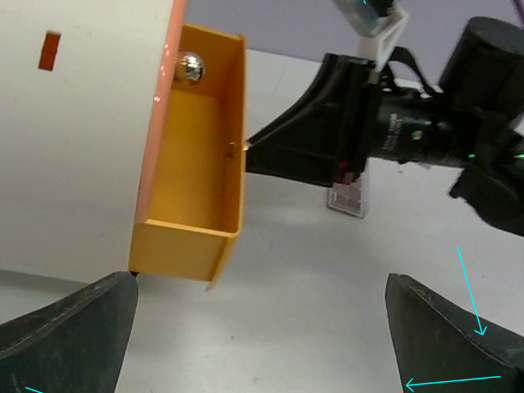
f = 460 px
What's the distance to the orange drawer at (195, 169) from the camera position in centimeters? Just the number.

40.5

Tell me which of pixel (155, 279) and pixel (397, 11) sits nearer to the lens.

pixel (397, 11)

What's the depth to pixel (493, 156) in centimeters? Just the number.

35.9

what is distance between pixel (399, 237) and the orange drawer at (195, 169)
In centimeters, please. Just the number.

29.8

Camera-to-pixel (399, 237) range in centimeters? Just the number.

57.5

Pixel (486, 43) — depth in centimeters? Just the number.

32.5

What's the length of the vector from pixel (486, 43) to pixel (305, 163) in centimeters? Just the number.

15.5

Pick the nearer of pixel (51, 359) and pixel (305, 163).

pixel (51, 359)

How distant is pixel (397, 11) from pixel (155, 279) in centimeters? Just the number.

31.5

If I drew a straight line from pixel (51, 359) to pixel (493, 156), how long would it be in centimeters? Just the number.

35.4

